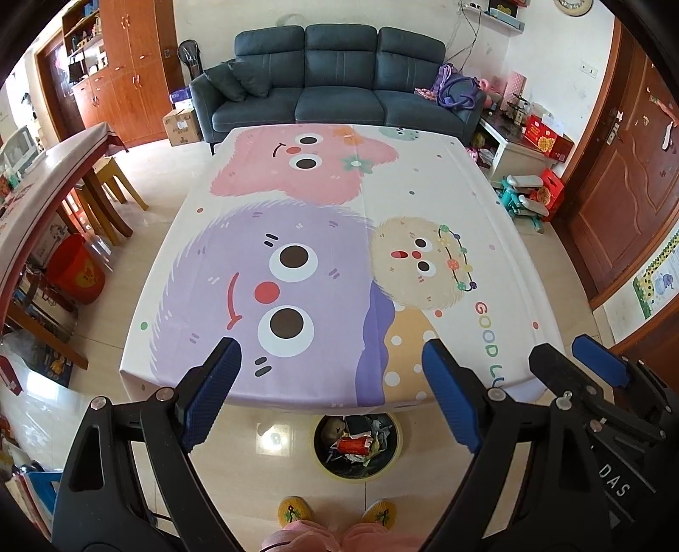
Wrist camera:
Query: Which sits closer to the camera, the spot at pixel 490,177 or the spot at pixel 498,88, in this frame?
Result: the spot at pixel 490,177
Query: What's the camera's distance to the spot at pixel 348,108, in centimeters? A rough figure will do. Write numbers in words.
Result: one hundred sixty centimetres
Query: Please compute the straight-line distance between the spot at pixel 343,222 and the spot at pixel 348,108. Measure in centimeters. A rough figure will do. Write numbers in words.
Result: one hundred fifty-five centimetres
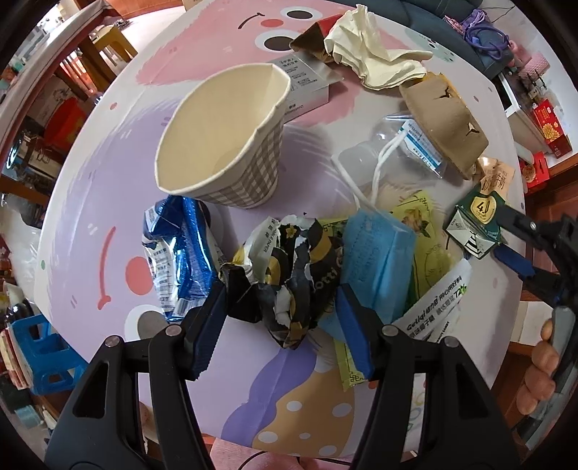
Query: Which sits closer to the camera, the spot at pixel 409,99 or the spot at pixel 258,146, in this frame?
Result: the spot at pixel 258,146
Query: What's the camera's distance to the spot at pixel 331,372, in centimeters? A rough figure will do. Write numbers in words.
Result: fifteen centimetres
Query: Please compute the straight-line distance between the spot at pixel 409,99 and the spot at pixel 131,221. Measure in centimeters. A rough figure will do. Write numbers in words.
Result: twenty-seven centimetres
